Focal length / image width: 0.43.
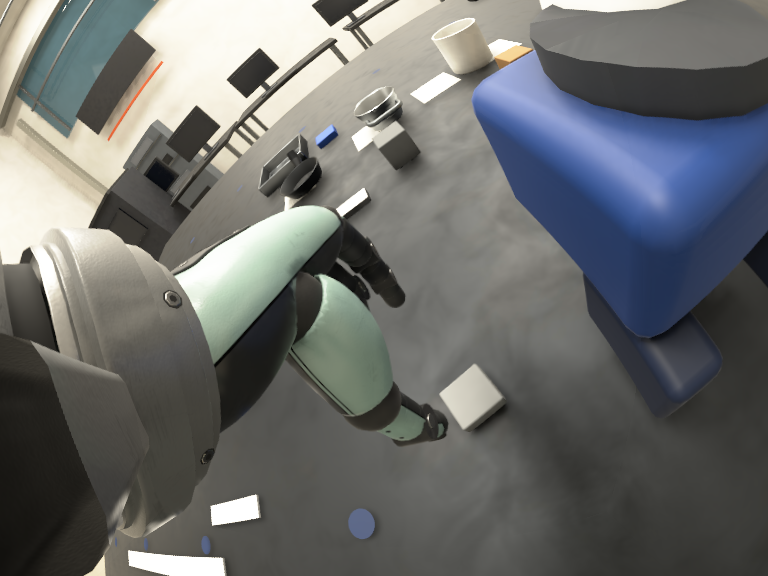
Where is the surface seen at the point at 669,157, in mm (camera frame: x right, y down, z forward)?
(78, -36, 61)

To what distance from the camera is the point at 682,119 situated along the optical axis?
0.061 meters

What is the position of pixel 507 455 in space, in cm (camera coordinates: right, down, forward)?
(9.3, 12.6, 21.5)

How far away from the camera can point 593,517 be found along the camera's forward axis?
0.154m

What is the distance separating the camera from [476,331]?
0.285 metres

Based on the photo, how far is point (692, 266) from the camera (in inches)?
2.68

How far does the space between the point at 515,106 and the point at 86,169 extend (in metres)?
6.460

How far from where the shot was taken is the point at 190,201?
405.5 centimetres

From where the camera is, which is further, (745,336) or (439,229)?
(439,229)

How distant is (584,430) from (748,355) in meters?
0.145

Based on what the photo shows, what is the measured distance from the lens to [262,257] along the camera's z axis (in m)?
0.080

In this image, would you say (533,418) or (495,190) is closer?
(533,418)

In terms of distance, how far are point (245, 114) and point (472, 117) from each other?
2868 mm

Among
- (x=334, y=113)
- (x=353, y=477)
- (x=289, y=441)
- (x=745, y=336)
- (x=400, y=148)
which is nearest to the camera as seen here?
(x=745, y=336)

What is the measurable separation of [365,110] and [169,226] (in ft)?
8.887

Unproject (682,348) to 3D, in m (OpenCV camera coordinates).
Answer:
(0.130, 0.026, 0.100)

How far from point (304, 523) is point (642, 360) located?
333mm

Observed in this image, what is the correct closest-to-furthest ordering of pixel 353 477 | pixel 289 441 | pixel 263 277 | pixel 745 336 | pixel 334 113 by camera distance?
pixel 263 277, pixel 745 336, pixel 353 477, pixel 289 441, pixel 334 113

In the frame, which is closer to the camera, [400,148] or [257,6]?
[400,148]

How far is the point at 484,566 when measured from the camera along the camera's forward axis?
0.175 meters

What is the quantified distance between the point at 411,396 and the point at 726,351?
27.3cm

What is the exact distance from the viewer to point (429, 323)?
1.049 ft

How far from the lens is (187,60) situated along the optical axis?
324.6cm
